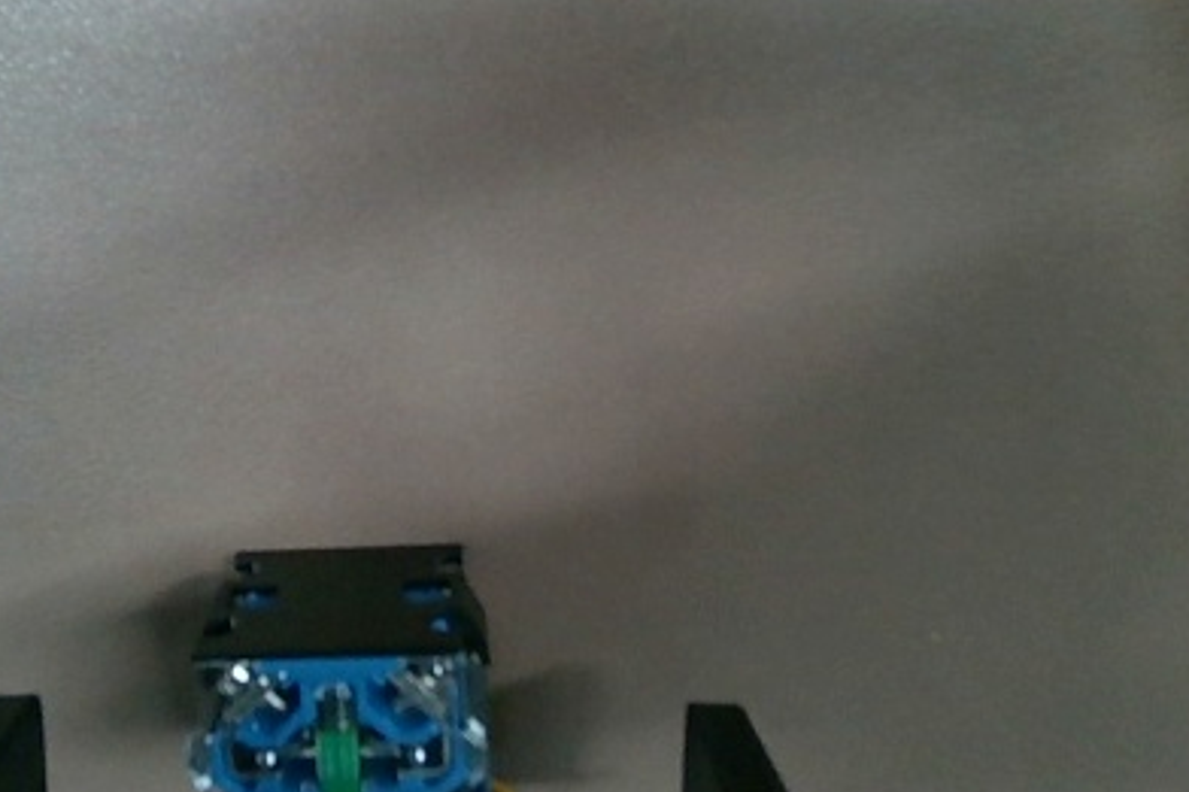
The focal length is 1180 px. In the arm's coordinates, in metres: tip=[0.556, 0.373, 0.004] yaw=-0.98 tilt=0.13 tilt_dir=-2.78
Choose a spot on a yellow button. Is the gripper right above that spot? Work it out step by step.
Yellow button: pixel (347, 744)
Spot straight below the gripper: (376, 738)
Gap right in the picture ≈ -0.001 m
Gap up in the picture ≈ 0.015 m
Picture right, in the arm's axes = (cos(yaw), sin(yaw)) = (cos(-0.98), sin(-0.98)) = (0.557, -0.830)
Picture up, in the arm's axes = (-sin(yaw), cos(yaw)) = (0.830, 0.557)
Move = gap right × picture right + gap up × picture up = -0.001 × (0.557, -0.830) + 0.015 × (0.830, 0.557) = (0.012, 0.009) m
New position = tip + move = (0.556, 0.373) + (0.012, 0.009) = (0.568, 0.382) m
Distance to move = √(0.012² + 0.009²) = 0.015 m
Lined up (within 0.02 m)? 0.015 < 0.02, so yes
